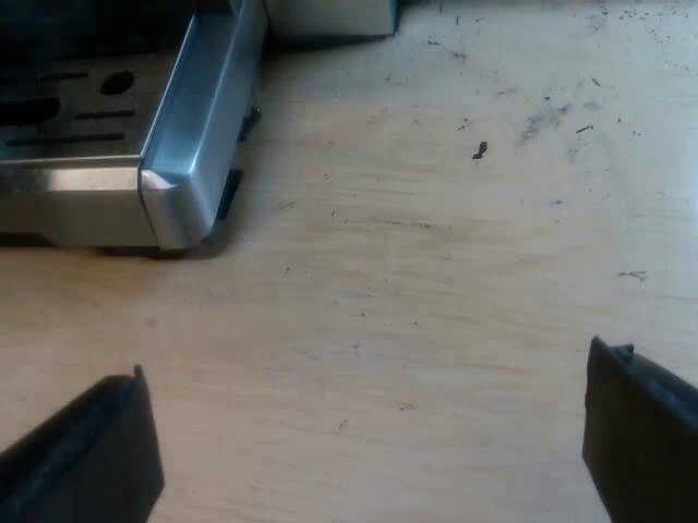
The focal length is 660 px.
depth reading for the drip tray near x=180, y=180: 321 mm
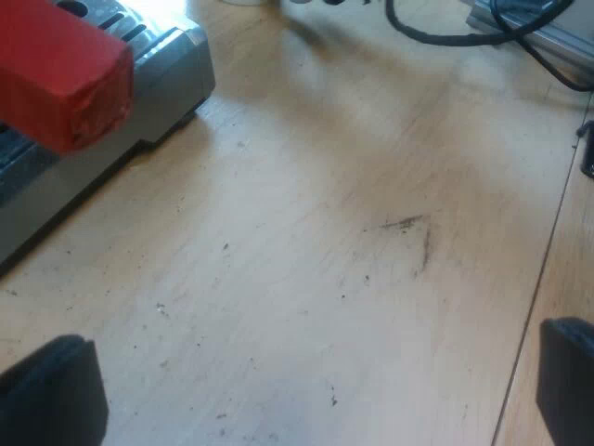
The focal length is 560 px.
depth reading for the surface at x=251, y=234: 325 mm
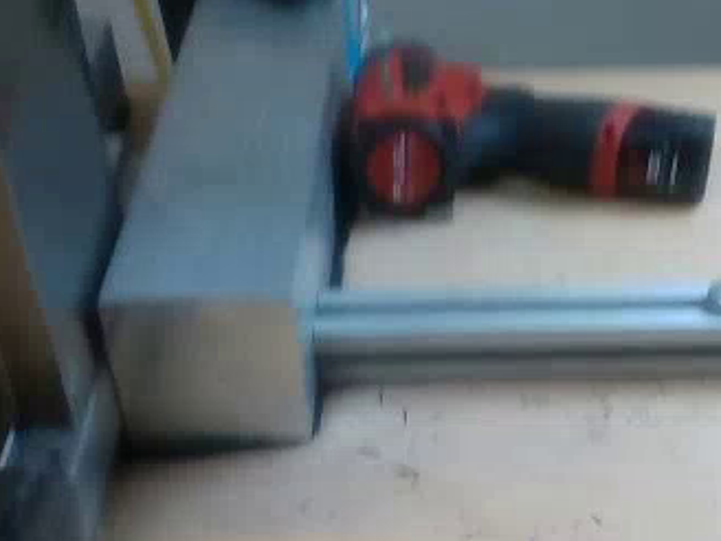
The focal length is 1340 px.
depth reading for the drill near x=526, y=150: 707 mm
